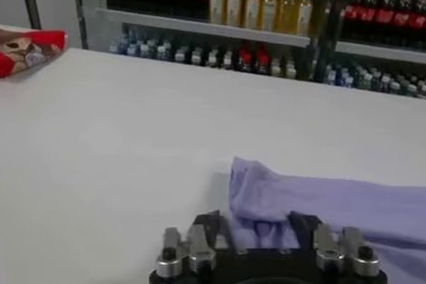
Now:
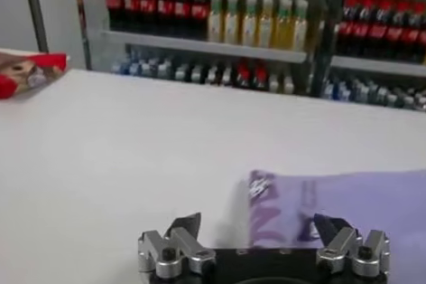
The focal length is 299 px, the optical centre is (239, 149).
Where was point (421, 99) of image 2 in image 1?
[424, 87]
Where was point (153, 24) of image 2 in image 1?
[152, 3]
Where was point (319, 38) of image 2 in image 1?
[324, 22]
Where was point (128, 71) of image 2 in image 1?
[126, 52]
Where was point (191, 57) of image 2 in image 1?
[191, 39]
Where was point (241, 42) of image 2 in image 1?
[243, 24]
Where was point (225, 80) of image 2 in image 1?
[226, 64]
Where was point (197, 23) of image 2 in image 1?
[198, 3]
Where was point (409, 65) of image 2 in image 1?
[414, 52]
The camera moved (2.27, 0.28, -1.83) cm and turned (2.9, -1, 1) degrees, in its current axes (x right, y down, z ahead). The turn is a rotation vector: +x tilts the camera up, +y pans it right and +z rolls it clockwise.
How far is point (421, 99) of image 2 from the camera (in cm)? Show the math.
In image 1: (424, 87)
Lens distortion: small
Without the rotation = (424, 87) rotated by (-2.9, 1, -1) degrees = (429, 99)
Disparity in x = 429 - 421 = 8 px, too small to triangulate
Estimated depth ≈ 137.6 cm
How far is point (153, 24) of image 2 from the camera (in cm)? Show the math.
In image 1: (152, 3)
Lens distortion: small
Without the rotation = (152, 3) rotated by (-2.9, 1, -1) degrees = (157, 23)
Disparity in x = 157 - 153 = 4 px, too small to triangulate
Estimated depth ≈ 127.9 cm
